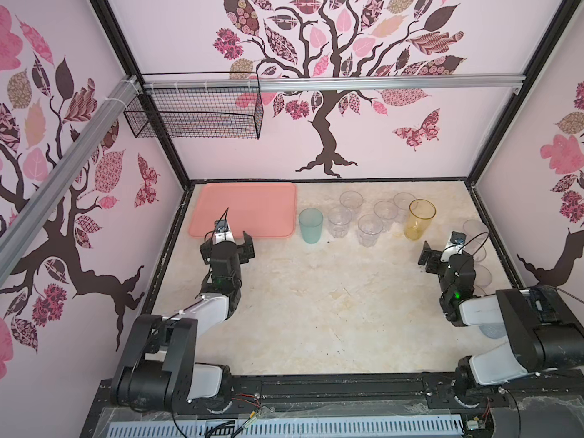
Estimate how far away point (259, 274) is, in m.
0.978
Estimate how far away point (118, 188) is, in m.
0.848
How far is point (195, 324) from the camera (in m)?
0.473
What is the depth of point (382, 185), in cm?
122.5
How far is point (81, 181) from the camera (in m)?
0.723
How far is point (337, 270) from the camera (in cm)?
98.0
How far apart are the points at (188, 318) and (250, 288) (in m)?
0.458
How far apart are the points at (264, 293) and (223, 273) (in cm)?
27.5
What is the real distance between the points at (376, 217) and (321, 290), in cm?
30.0
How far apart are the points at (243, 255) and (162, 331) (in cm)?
35.8
